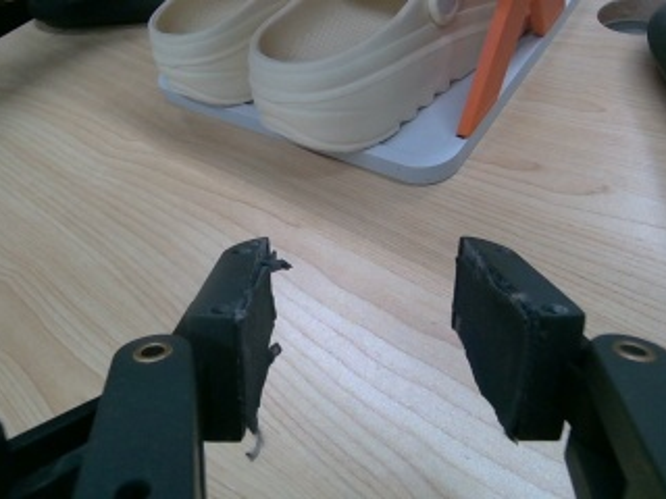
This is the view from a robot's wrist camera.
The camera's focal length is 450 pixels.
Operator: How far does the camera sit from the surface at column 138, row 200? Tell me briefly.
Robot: The camera is 27.6 centimeters from the surface at column 138, row 200.
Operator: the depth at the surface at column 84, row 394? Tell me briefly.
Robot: Somewhere near 20.1 centimeters.
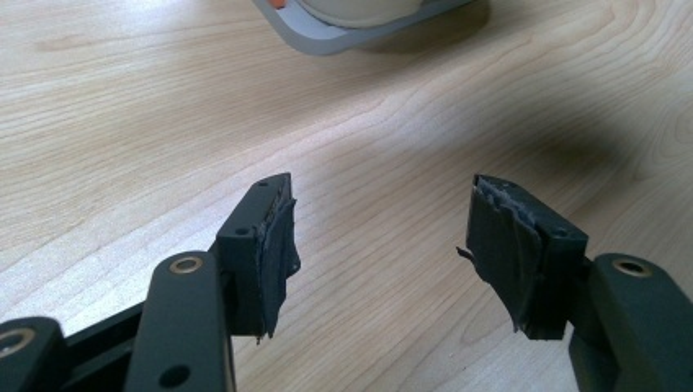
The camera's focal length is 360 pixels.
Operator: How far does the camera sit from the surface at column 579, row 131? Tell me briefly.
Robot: The camera is 25.1 centimeters from the surface at column 579, row 131.
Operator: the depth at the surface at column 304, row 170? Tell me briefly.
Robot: Somewhere near 17.9 centimeters.
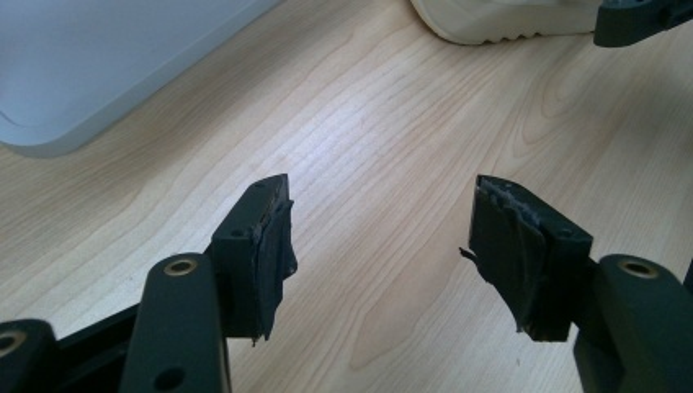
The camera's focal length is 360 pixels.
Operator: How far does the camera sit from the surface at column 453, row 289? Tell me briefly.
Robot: The camera is 18.4 centimeters from the surface at column 453, row 289.
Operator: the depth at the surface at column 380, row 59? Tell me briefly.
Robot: Somewhere near 22.7 centimeters.
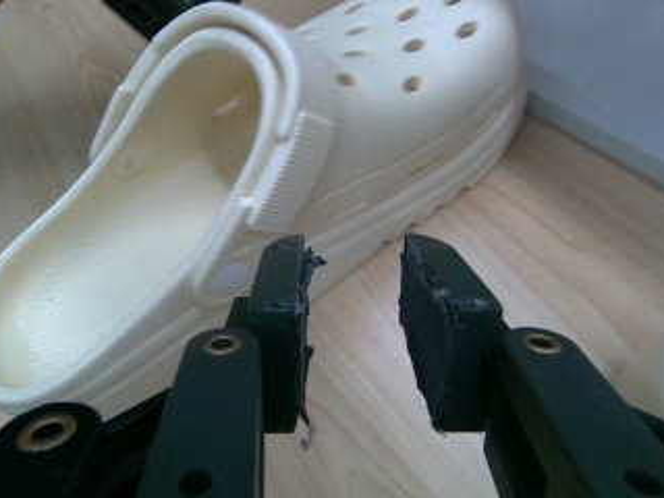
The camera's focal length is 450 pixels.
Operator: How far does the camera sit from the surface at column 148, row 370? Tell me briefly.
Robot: The camera is 15.2 centimeters from the surface at column 148, row 370.
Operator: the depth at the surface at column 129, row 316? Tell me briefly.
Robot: Somewhere near 14.1 centimeters.
